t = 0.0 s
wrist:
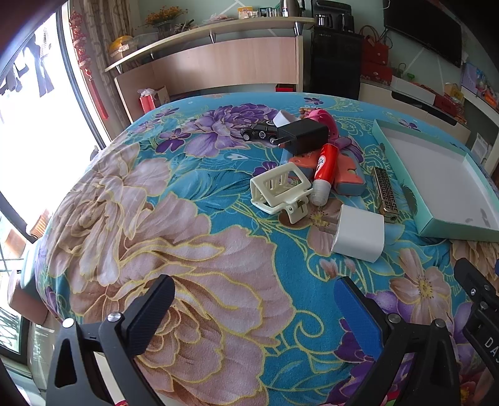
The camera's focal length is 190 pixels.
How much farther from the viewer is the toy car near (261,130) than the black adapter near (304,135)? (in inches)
by 2.5 inches
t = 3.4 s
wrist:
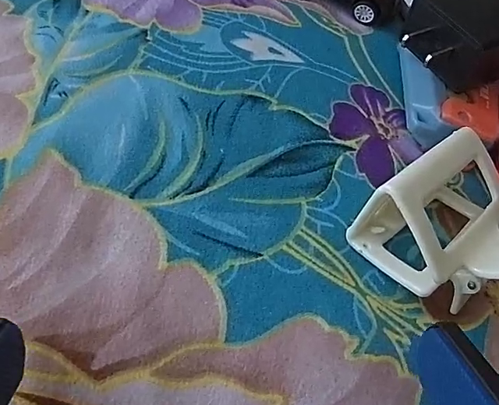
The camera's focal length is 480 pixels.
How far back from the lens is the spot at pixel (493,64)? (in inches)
6.7 inches, roughly.
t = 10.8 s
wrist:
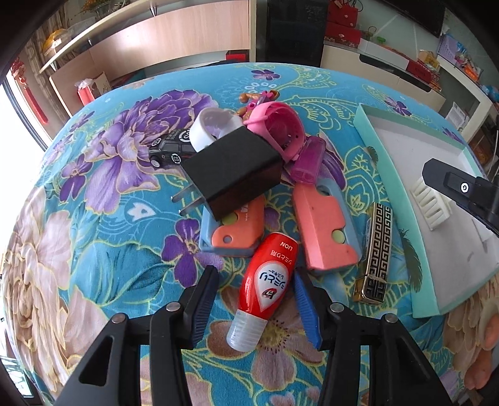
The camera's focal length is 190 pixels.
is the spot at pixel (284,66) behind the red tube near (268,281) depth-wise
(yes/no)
Yes.
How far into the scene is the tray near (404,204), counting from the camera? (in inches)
4.8 inches from the camera.
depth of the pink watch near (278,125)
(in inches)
Looks like 5.9 inches.
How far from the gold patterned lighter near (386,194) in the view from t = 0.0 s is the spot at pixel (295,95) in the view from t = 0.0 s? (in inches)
It comes to 13.6 inches.
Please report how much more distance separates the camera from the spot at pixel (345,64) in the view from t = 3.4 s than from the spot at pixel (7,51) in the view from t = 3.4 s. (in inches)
Something like 1.1 inches.
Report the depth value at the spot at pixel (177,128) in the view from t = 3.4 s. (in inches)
6.5 inches, roughly.
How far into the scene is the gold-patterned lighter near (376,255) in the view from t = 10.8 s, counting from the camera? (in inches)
The gold-patterned lighter near (376,255) in the view from t = 10.8 s sits about 4.5 inches away.
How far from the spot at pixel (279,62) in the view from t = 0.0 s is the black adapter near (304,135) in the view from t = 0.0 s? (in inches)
Roughly 53.1 inches.
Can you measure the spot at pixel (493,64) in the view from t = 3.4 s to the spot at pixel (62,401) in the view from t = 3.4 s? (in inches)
Estimated: 7.6 inches.
